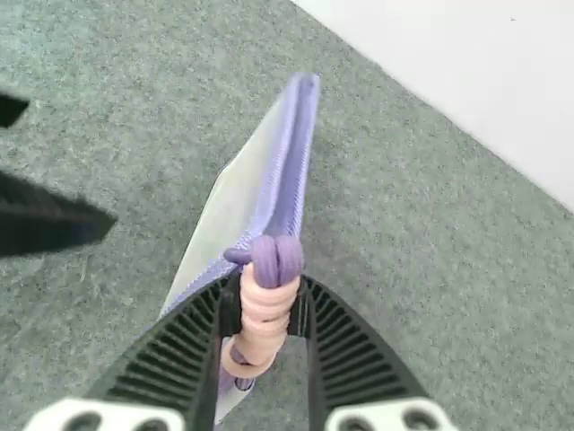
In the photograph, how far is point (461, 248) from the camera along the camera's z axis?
17.12 inches

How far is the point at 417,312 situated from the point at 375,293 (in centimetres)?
4.7

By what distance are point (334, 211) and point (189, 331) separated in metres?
0.300

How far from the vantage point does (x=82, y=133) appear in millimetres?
327

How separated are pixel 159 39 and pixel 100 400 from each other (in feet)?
1.260

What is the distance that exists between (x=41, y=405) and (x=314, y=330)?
0.789 ft

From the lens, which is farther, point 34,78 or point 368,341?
point 34,78

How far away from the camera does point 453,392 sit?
36.7 centimetres

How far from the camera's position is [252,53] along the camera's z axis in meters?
0.426

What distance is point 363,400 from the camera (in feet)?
0.265

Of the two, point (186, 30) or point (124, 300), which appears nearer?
point (124, 300)

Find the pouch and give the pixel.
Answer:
(269, 171)

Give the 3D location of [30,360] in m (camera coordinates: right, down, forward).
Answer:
(-0.172, 0.093, 0.260)

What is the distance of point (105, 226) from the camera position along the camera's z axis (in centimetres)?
12.9

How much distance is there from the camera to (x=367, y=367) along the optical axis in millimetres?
90

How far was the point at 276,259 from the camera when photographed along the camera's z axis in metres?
0.115

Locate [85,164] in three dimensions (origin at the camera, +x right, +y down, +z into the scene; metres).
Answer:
(-0.166, -0.040, 0.319)

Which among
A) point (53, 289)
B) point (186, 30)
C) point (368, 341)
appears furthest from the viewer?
point (186, 30)
